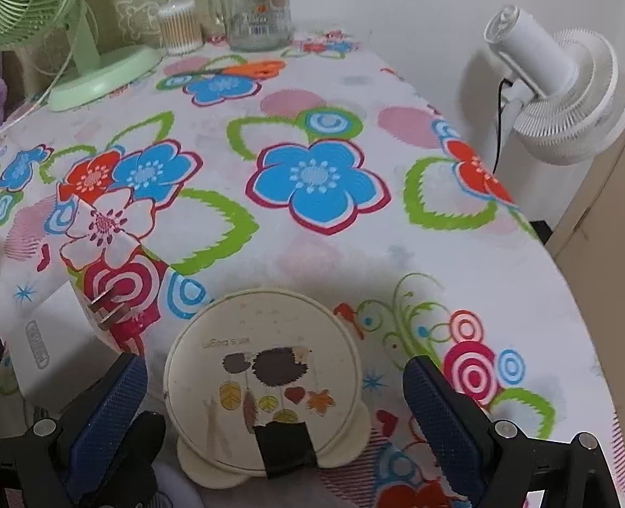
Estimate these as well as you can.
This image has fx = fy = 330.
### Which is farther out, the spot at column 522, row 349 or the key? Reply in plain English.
No key in view, so I can't say.

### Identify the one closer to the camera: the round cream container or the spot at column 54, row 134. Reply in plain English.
The round cream container is nearer.

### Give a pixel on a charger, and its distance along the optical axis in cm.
column 45, row 344, 9.9 cm

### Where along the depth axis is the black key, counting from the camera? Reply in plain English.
No black key in view, so I can't say.

